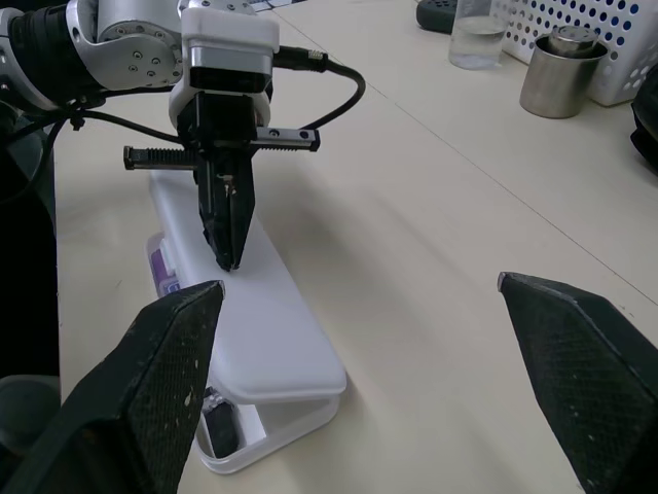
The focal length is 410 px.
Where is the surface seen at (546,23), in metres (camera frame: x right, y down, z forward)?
(0.290, -0.294, 0.531)

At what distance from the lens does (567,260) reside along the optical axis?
1.072 ft

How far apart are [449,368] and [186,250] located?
0.600ft

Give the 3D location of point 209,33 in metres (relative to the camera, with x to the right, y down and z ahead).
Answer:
(-0.057, -0.104, 0.196)

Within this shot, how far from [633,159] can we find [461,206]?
0.21m

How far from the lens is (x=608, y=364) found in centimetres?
6.4

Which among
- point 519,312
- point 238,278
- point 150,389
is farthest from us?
point 238,278

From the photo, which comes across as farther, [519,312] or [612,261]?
[612,261]

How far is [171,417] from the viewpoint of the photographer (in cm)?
6.9

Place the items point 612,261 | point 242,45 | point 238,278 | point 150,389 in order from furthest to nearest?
point 612,261 > point 238,278 > point 242,45 > point 150,389

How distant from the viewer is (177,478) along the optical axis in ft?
0.23

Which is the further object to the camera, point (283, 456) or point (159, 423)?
point (283, 456)

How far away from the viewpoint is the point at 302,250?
0.34 meters

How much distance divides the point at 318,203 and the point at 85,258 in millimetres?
206

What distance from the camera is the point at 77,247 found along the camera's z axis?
35.1cm

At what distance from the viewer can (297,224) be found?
1.172ft

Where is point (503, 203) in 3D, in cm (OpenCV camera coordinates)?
(16.5, -4.1, 37.8)

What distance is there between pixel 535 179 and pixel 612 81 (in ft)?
0.62

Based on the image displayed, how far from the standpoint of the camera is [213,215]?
232mm

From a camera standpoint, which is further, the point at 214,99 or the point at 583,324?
the point at 214,99

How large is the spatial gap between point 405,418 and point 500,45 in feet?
1.74

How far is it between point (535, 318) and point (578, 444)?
0.082 ft

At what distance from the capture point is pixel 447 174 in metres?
0.41
